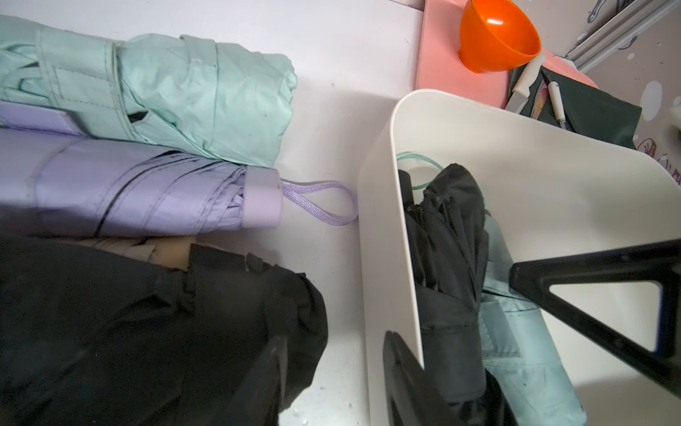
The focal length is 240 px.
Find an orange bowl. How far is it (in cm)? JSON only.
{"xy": [497, 49], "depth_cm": 29.0}
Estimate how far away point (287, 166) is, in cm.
20.4
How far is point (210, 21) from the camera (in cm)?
23.3
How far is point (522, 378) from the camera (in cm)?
13.0
